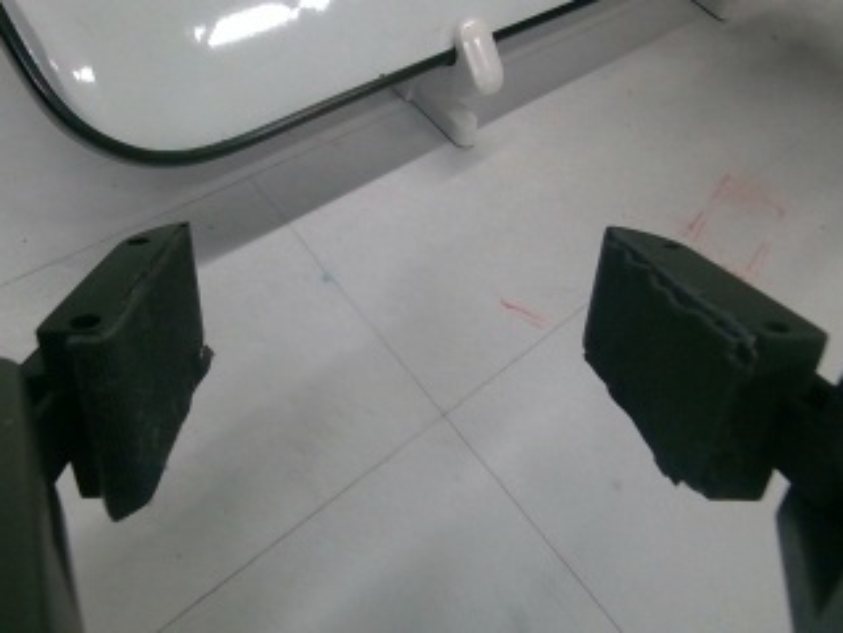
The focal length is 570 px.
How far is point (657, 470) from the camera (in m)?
0.150
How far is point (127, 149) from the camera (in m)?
0.129
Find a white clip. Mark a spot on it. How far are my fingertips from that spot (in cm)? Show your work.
Where the fingertips would meet: at (386, 292), depth ≈ 10.8 cm
White clip: at (441, 93), depth ≈ 18.9 cm
Forward = object depth − fingertip depth = 18.9 − 10.8 = 8.1 cm
Right of the fingertips ≈ 2.2 cm
Down from the fingertips ≈ -6.9 cm
Straight-line distance = √(forward² + right² + down²) = √(8.1² + 2.2² + (-6.9)²) = 10.9 cm
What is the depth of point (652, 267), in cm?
8.6
